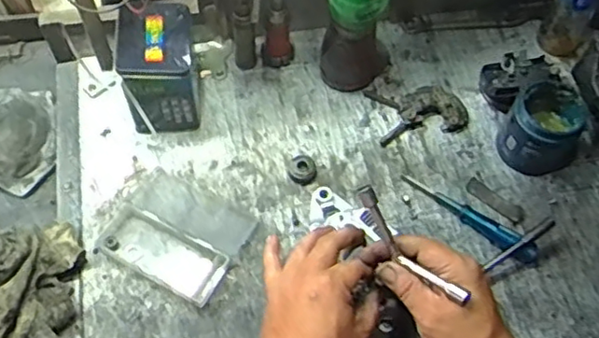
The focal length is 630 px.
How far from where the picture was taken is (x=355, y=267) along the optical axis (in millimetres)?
586

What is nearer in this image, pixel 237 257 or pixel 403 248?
pixel 403 248

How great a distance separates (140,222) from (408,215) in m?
0.359

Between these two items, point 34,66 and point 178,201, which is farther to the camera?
point 34,66

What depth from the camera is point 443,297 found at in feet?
1.754

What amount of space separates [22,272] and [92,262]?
0.090 m

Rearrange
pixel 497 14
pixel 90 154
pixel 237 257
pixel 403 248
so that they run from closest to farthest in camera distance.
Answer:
pixel 403 248 < pixel 237 257 < pixel 90 154 < pixel 497 14

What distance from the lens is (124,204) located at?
0.840 meters

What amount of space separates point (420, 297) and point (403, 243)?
50 millimetres

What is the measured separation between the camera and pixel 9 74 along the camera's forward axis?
101.9cm

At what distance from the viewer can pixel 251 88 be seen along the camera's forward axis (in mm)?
961

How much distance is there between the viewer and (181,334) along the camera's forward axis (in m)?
0.764

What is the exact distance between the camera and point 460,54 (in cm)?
101.4

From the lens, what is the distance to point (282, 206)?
2.815 feet

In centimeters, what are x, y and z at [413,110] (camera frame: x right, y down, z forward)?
(16.7, -8.5, 92.7)

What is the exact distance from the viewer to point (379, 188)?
2.864ft

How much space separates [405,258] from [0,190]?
616 millimetres

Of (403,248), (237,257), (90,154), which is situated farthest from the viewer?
(90,154)

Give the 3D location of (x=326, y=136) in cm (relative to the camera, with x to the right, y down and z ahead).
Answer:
(3.9, -4.7, 92.2)

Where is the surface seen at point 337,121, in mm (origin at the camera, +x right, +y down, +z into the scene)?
(56, -70, 936)

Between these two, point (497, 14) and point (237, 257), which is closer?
point (237, 257)

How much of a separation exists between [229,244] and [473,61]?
0.492 metres

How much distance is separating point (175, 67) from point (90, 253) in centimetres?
26.2
